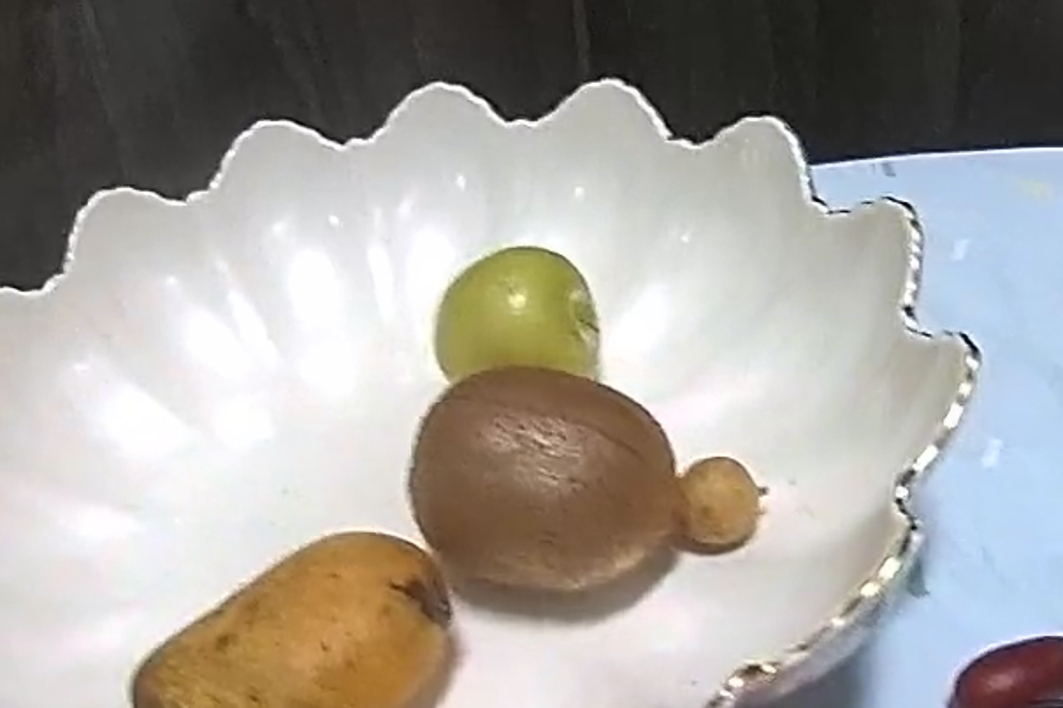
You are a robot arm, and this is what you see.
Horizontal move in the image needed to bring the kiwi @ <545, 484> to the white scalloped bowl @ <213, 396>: left.
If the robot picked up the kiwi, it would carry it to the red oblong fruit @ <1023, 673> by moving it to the right in the frame.
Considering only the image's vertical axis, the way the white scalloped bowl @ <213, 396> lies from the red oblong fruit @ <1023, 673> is up.
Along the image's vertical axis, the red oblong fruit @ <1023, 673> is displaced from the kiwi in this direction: down.
